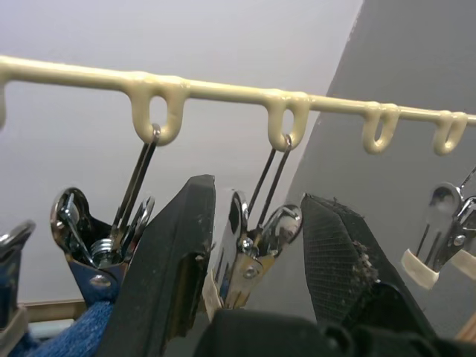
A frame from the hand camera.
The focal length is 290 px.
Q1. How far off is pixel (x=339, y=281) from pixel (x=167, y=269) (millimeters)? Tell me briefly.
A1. The actual distance between pixel (x=167, y=269) and pixel (x=339, y=281) is close to 42 millimeters.

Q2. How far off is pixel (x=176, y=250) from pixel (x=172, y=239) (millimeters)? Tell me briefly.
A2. The actual distance between pixel (x=172, y=239) and pixel (x=176, y=250) is close to 4 millimeters.

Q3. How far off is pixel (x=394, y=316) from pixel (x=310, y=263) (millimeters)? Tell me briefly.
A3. The actual distance between pixel (x=310, y=263) and pixel (x=394, y=316) is close to 30 millimeters.

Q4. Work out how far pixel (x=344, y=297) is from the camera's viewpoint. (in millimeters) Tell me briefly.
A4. From the lens, pixel (x=344, y=297) is about 69 millimeters away.

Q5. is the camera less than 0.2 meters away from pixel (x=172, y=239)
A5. yes

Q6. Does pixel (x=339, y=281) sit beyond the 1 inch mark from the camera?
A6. yes

